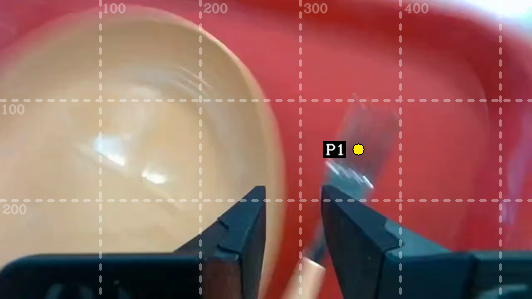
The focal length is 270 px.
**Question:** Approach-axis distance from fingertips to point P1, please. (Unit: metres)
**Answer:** 0.062 meters.

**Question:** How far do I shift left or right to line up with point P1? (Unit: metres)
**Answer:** 0.044 meters right.

